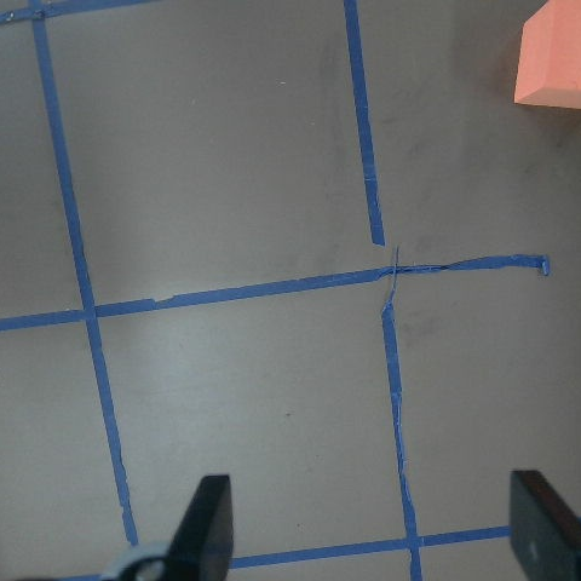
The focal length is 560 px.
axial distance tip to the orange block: 24.4 centimetres
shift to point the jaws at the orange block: 15.7 centimetres to the right / 20.3 centimetres up
